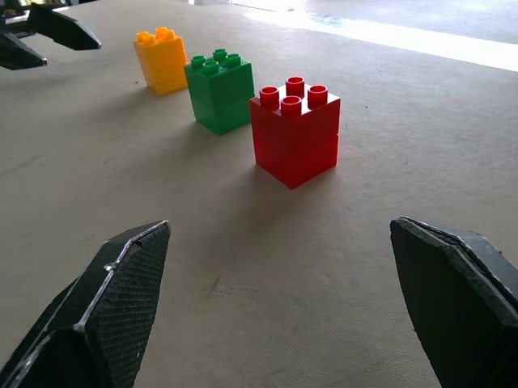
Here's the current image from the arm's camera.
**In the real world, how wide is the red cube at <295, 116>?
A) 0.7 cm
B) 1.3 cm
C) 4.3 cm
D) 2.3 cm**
C

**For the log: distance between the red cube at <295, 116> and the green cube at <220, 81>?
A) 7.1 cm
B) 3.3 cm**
A

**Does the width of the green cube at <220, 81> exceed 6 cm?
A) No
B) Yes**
A

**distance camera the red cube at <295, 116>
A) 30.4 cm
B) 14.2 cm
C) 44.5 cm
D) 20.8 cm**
B

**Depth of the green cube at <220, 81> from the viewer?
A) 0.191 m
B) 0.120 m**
A

